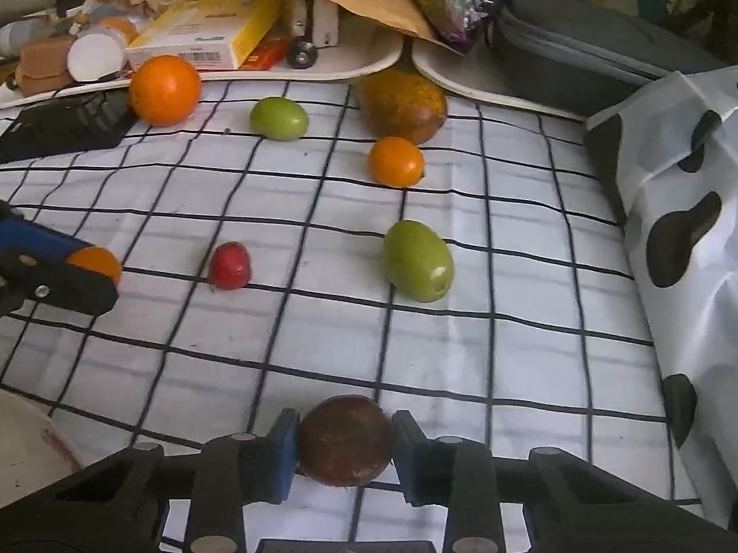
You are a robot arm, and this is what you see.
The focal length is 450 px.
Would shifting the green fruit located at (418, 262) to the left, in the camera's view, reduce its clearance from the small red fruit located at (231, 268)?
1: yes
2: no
1
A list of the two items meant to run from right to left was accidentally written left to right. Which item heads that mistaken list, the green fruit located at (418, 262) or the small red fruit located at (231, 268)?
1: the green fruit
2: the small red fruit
2
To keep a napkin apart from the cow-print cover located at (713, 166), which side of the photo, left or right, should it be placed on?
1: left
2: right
1
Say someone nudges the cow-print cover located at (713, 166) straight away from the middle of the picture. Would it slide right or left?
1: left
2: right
2
